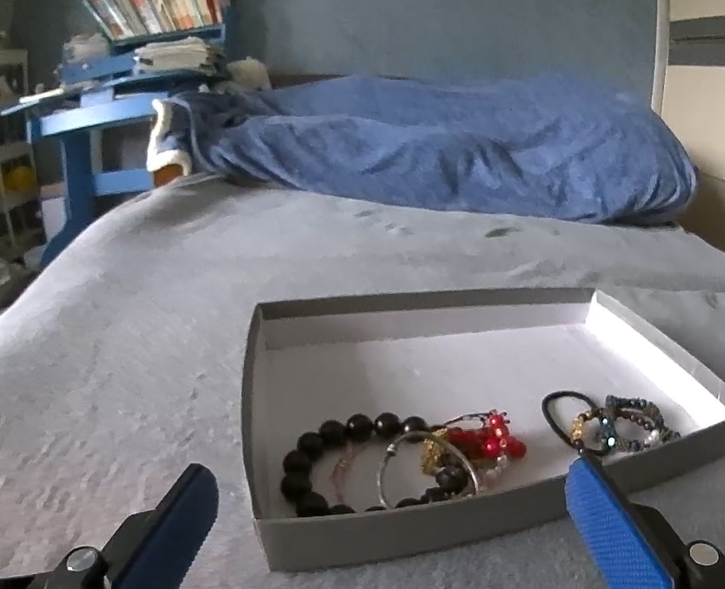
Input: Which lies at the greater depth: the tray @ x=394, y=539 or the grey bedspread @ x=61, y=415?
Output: The grey bedspread.
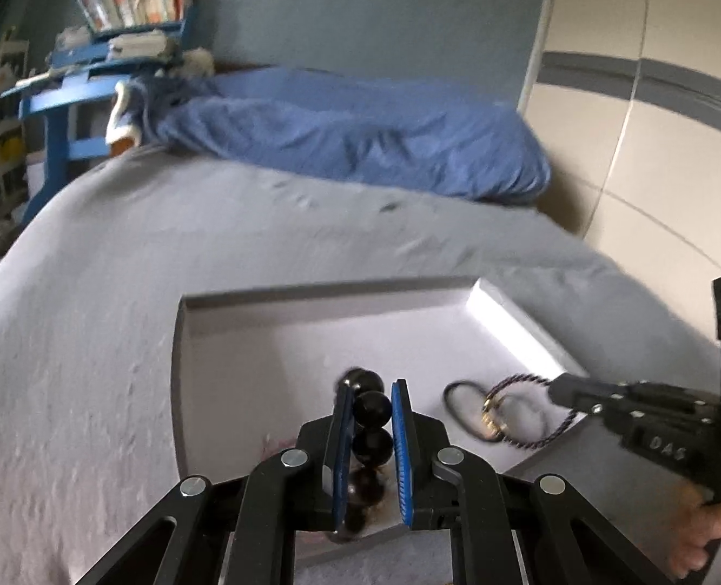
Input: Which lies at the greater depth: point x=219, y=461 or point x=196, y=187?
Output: Point x=196, y=187.
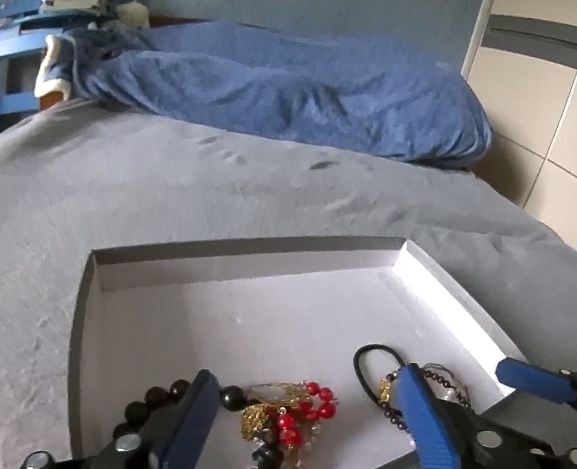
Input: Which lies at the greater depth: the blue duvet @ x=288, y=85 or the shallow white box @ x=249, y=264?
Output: The blue duvet.
